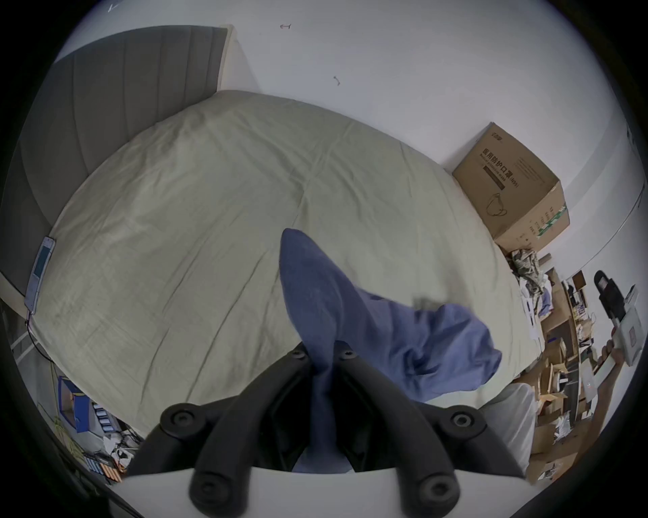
Input: Find the real distance, not the image one, between the spot at <389, 226> and the spot at <215, 392>. (Unit: cm)
Output: 40.6 centimetres
Input: Distance from the spot at <249, 267> to the spot at <232, 349>? (Unit: cm)
Output: 10.5 centimetres
Input: What distance is there between the spot at <415, 245> and the spot at <358, 124>? (Unit: cm)
Output: 74.6 centimetres
Input: Depth estimate for the spot at <415, 245>, please. (Unit: cm)
Output: 38.9 centimetres
Input: How much farther into the scene does the spot at <389, 226> lie than the spot at <232, 349>? (Unit: cm)
Output: 20.7 centimetres
Input: The spot at <249, 267> is less than 52 centimetres from camera, true?
Output: yes
Input: Work out how far the spot at <215, 392> is from the camera's viewpoint. (Unit: cm)
Output: 14.8 centimetres
Input: What is the distance between the camera and the spot at <225, 243>? (Unit: cm)
Output: 24.1 centimetres
